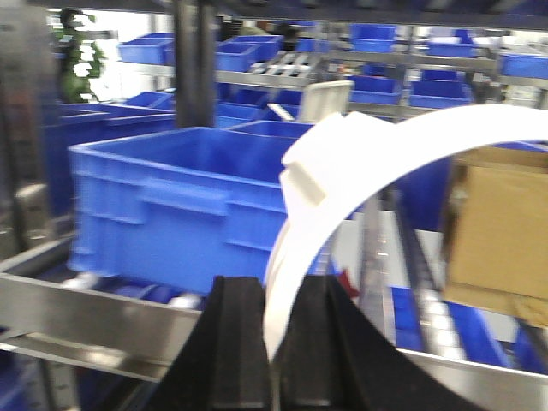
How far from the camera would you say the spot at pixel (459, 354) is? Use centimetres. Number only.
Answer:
48.9
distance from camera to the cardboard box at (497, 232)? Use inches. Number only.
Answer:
21.0
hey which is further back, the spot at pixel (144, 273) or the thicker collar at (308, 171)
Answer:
spot at pixel (144, 273)
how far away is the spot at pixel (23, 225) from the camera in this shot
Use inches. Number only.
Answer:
26.6
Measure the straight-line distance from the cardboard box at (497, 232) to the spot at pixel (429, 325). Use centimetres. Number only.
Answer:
14.7
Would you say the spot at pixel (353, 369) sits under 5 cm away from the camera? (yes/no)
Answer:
No
